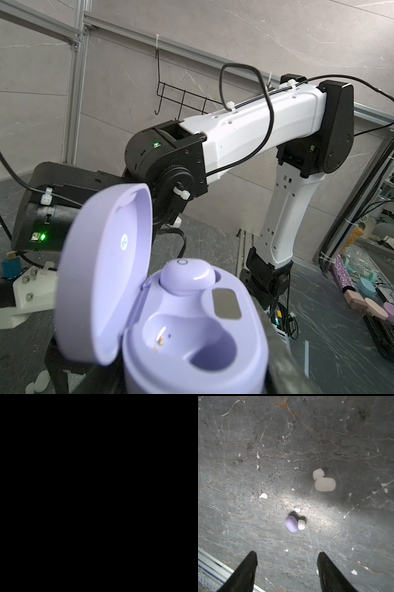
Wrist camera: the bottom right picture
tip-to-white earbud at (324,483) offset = Right: 4.0 centimetres; up: 4.5 centimetres; forward: 4.6 centimetres.
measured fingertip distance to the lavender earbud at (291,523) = 5.1 centimetres.
